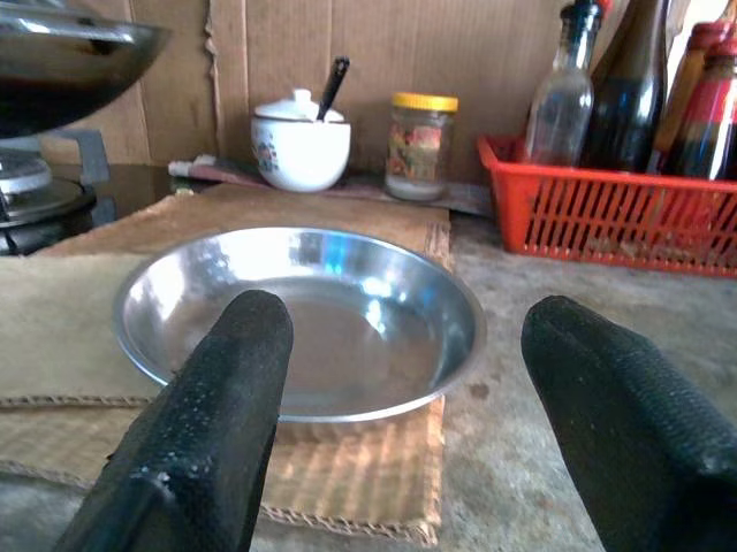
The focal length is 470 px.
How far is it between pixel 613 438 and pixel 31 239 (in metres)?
0.430

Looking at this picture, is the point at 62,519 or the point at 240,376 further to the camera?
the point at 62,519

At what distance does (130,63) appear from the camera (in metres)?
0.373

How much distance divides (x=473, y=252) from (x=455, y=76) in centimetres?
27.6

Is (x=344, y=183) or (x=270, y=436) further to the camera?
(x=344, y=183)

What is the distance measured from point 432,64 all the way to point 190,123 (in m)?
0.348

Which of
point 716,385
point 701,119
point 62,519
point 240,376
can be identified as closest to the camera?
point 240,376

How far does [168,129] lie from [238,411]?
0.707 m

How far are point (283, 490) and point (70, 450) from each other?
0.265 feet

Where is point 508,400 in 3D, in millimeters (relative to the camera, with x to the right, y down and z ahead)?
(67, 63, 226)

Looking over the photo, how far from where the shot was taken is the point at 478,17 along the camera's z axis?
1.817 ft

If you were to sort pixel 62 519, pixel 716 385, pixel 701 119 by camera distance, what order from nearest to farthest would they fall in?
1. pixel 62 519
2. pixel 716 385
3. pixel 701 119

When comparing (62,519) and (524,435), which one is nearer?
(62,519)

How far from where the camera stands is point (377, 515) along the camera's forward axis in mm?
151

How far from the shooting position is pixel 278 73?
61.6 cm

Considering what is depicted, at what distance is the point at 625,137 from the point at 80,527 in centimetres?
46.8

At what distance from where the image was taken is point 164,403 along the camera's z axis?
64mm

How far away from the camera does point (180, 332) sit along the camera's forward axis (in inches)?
9.20

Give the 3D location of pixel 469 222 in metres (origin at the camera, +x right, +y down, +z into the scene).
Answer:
(0.110, -0.053, 0.511)

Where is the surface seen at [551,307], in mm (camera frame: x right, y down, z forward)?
(38, 8, 96)

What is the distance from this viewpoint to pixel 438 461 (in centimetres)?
17.4

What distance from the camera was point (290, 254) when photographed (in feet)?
0.969

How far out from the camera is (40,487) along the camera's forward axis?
0.526ft
